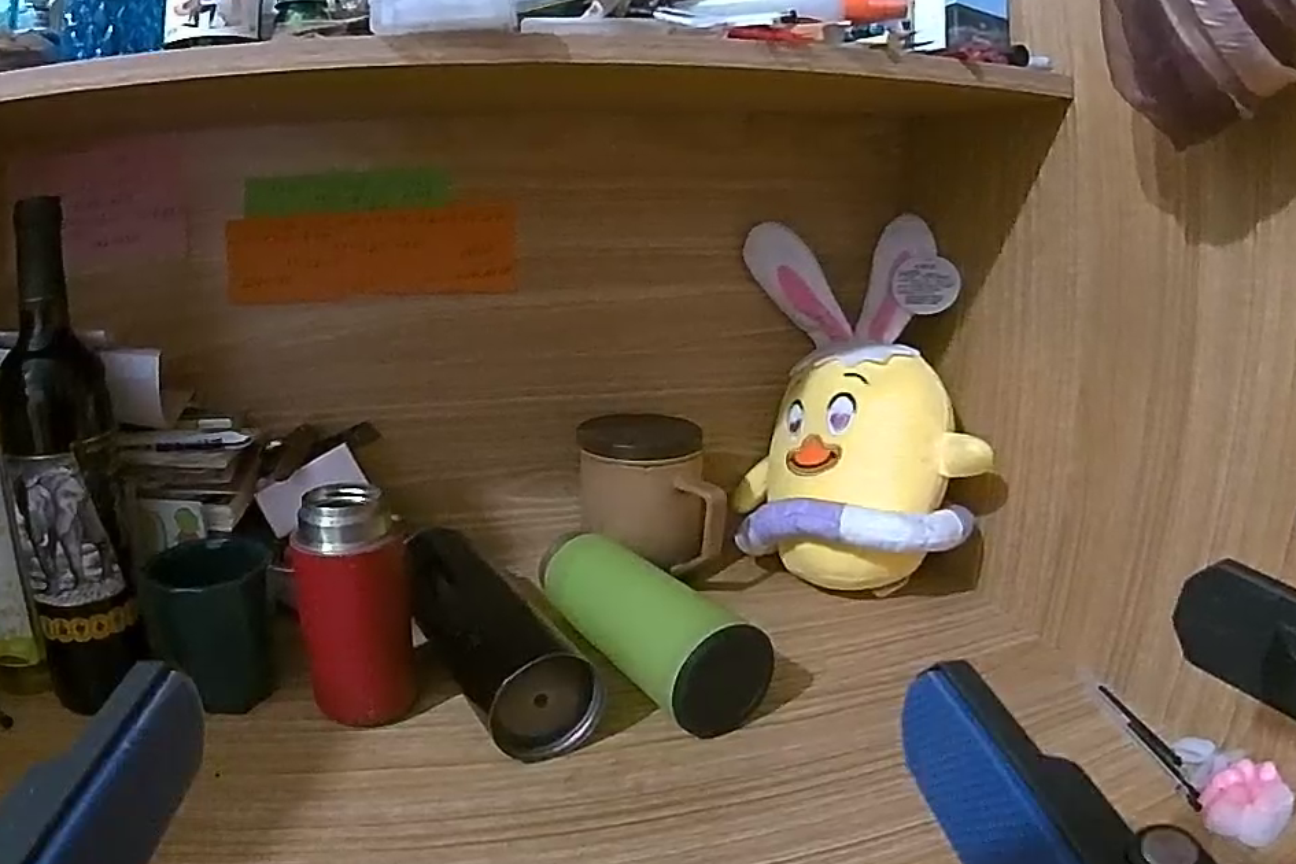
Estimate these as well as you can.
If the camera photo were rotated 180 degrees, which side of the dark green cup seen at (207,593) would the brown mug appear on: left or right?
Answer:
Left.
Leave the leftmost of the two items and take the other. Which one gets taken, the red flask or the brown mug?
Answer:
The brown mug.
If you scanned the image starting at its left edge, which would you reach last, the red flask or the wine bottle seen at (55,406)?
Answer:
The red flask.
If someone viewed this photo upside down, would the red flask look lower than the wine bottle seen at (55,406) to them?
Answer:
No.
